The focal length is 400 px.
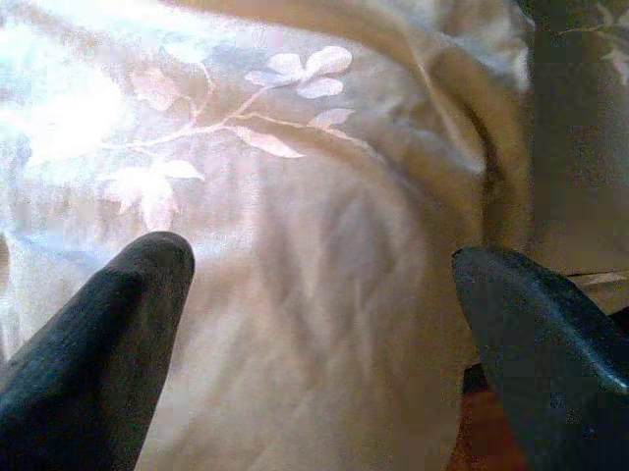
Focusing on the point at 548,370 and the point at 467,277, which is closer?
the point at 548,370

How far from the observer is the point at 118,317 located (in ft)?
0.209

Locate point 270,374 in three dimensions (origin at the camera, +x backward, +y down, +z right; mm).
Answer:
(-150, 55, -17)

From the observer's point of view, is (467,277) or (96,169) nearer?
(467,277)

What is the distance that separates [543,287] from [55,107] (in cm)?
24.3

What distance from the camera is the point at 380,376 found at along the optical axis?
0.147 meters

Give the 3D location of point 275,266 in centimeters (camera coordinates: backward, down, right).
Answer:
(-16.1, 1.4, -1.6)

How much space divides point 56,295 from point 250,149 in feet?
0.357

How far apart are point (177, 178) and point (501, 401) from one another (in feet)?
0.501

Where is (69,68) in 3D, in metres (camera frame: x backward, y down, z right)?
(-0.218, -0.090, -0.136)

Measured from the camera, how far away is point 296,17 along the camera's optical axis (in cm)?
19.3

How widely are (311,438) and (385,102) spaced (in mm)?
140

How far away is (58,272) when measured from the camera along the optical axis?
0.182m

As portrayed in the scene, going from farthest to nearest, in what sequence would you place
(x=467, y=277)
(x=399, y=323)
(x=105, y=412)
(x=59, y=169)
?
(x=59, y=169), (x=399, y=323), (x=467, y=277), (x=105, y=412)

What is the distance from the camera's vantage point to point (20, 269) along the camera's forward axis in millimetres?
190

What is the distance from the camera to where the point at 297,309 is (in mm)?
156

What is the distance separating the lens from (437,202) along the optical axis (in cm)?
16.9

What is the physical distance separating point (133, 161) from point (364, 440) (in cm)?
15.8

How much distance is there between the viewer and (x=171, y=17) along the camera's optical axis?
0.208 m

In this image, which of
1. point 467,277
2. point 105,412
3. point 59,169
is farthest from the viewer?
point 59,169

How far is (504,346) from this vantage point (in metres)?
0.081

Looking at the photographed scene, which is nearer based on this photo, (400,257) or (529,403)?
(529,403)

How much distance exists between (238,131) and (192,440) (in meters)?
0.130
